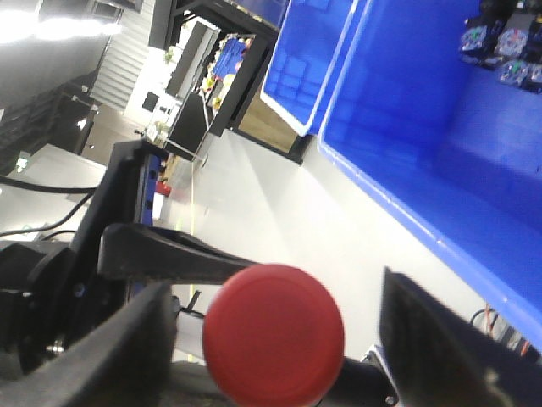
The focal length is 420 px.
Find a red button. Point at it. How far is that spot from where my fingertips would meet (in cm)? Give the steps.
Where the fingertips would meet: at (278, 308), depth ≈ 11.7 cm
Red button: at (273, 332), depth ≈ 10.9 cm
Ahead = object depth − fingertip depth = 10.9 − 11.7 = -0.8 cm
Right of the fingertips ≈ -0.1 cm
Down from the fingertips ≈ 0.4 cm
Total distance = √(ahead² + right² + down²) = √((-0.8)² + (-0.1)² + 0.4²) = 0.9 cm
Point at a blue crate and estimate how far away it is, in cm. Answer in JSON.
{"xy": [437, 140], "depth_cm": 54.5}
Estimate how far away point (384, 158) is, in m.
0.529
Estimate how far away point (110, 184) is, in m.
0.195
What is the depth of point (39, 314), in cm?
16.2
